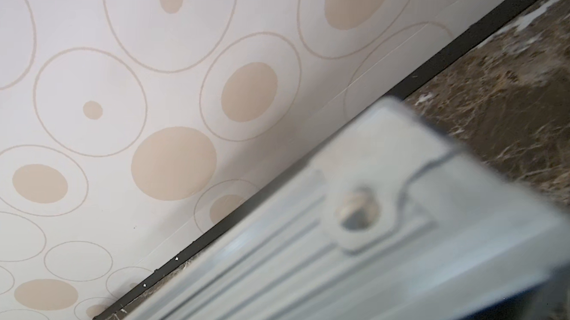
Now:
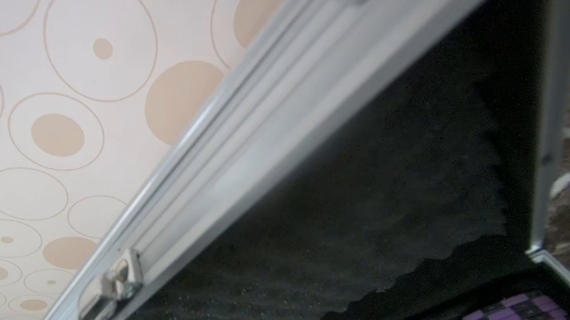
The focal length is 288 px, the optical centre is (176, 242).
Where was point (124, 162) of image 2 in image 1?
[107, 211]
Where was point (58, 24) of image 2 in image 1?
[49, 85]
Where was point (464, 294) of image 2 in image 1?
out of view
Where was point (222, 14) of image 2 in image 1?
[211, 89]
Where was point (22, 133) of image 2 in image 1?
[2, 180]
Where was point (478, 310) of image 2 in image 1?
out of view
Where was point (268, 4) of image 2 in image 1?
[254, 84]
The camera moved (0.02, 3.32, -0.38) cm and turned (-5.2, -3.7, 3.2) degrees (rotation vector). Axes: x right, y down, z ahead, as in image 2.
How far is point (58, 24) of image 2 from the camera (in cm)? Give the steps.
Match in image 1: (49, 85)
Lens distortion: small, but non-square pixels can throw off triangulation
Depth by eye ~ 25.5 cm
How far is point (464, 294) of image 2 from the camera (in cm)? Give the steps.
Match in image 1: out of view, so can't triangulate
Depth by eye ~ 17.5 cm
